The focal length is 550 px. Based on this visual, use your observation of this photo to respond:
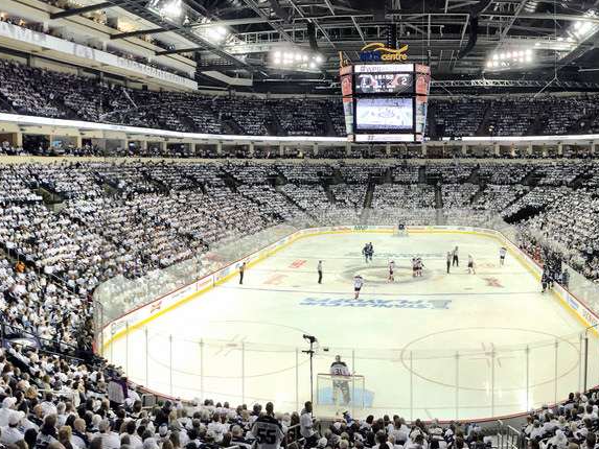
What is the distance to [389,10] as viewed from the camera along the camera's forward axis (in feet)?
88.0

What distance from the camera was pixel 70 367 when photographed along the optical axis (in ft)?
46.7

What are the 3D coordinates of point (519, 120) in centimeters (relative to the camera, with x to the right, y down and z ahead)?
(2496, -1183, 5890)

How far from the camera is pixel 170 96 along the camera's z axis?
58.1 meters

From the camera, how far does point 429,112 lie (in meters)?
61.9

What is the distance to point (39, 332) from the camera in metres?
16.8

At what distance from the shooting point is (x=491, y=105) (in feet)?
202

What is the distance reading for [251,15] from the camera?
35.6 meters

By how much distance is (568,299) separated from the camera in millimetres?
22086

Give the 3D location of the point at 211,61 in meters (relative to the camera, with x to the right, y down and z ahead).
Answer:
(-8.37, -16.03, 54.49)

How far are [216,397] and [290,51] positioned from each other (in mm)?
30022

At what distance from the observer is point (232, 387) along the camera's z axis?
15652mm

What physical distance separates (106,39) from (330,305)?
27.5m

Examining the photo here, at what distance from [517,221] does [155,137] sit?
35.8 m

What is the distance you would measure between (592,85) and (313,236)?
36.0 metres

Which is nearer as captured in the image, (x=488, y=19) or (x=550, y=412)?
(x=550, y=412)

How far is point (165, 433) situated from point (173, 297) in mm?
15116

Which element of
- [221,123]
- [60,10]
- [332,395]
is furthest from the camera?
[221,123]

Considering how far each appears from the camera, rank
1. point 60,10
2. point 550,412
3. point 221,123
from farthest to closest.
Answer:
1. point 221,123
2. point 60,10
3. point 550,412

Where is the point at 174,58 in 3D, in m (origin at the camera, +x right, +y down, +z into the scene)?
(-11.00, -14.88, 50.36)

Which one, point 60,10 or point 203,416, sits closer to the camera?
point 203,416

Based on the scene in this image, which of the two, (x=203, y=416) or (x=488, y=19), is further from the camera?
(x=488, y=19)

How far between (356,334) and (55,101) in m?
31.3
